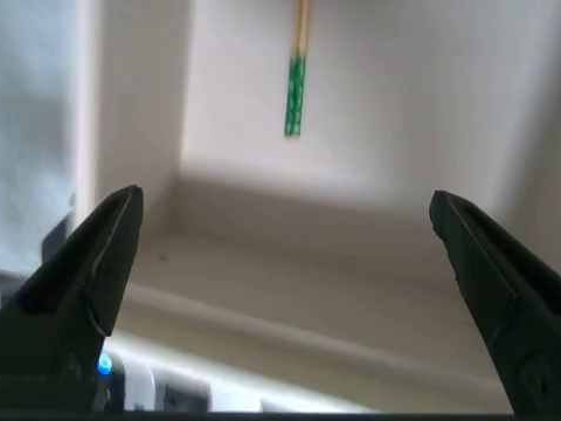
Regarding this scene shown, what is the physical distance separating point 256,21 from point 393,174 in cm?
18.6

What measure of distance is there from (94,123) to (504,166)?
32.3 centimetres

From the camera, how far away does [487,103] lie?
318mm

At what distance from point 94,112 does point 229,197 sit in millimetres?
174

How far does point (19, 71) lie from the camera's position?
0.79m

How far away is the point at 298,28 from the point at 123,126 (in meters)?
0.17

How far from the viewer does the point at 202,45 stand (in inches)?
14.14

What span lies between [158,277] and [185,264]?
3.5cm

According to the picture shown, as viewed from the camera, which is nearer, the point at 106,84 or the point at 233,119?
the point at 106,84

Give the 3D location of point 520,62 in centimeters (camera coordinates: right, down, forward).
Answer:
(18.5, -11.4, 30.2)

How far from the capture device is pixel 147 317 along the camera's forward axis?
0.26 meters

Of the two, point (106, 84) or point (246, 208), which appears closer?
point (106, 84)

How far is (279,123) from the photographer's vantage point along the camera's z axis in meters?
0.37

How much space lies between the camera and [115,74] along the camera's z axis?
10.54 inches

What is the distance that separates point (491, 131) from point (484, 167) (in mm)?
31

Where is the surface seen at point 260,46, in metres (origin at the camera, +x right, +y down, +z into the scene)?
(-0.019, -0.150, 0.347)

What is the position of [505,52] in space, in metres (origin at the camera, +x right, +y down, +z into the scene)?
(0.174, -0.123, 0.303)

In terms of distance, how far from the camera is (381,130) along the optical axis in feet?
1.14

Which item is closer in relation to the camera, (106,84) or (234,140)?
(106,84)

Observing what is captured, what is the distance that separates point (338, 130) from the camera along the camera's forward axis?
0.36 m

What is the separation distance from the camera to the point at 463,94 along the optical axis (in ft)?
1.05
